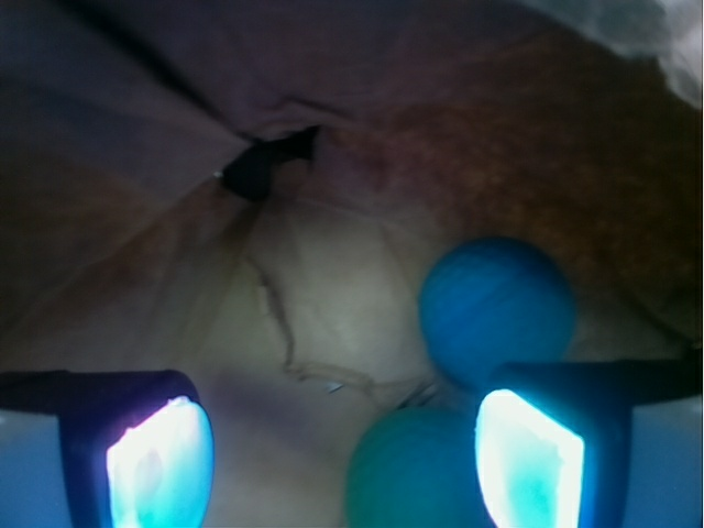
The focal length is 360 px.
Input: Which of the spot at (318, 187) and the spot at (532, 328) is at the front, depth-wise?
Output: The spot at (532, 328)
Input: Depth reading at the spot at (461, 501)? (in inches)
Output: 3.0 inches
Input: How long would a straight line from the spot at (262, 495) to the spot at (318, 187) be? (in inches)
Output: 3.9 inches
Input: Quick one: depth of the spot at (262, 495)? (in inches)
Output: 4.2 inches
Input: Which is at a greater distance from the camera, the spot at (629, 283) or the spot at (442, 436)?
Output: The spot at (629, 283)
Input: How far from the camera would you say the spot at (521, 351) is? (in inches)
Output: 3.3 inches
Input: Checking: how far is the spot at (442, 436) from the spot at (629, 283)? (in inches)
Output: 3.1 inches
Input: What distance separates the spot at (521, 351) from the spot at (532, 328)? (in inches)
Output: 0.2 inches
